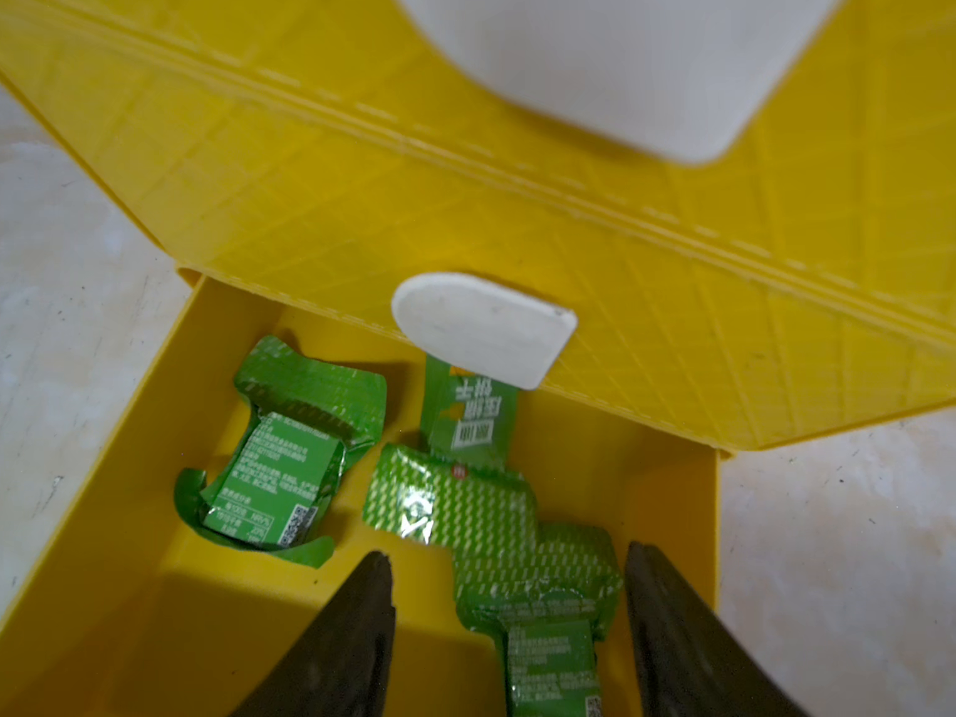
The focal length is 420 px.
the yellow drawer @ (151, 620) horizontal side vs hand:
left
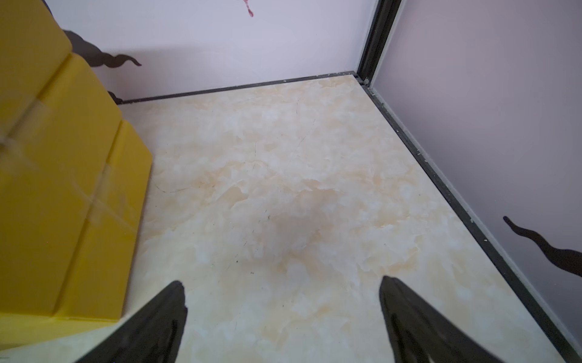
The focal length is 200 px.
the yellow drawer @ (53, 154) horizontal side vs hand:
left
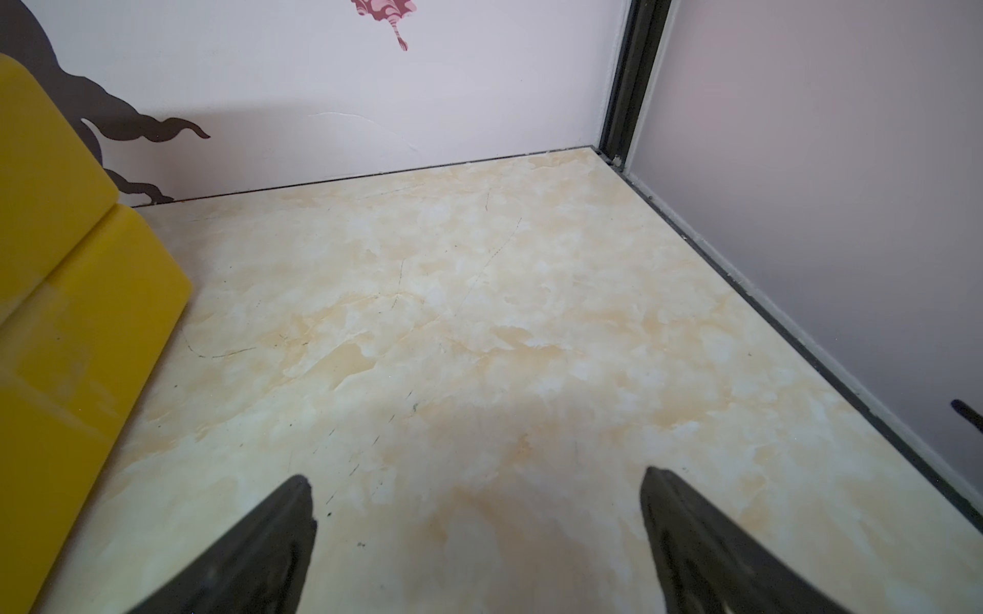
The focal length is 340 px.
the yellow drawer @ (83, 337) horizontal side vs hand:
left
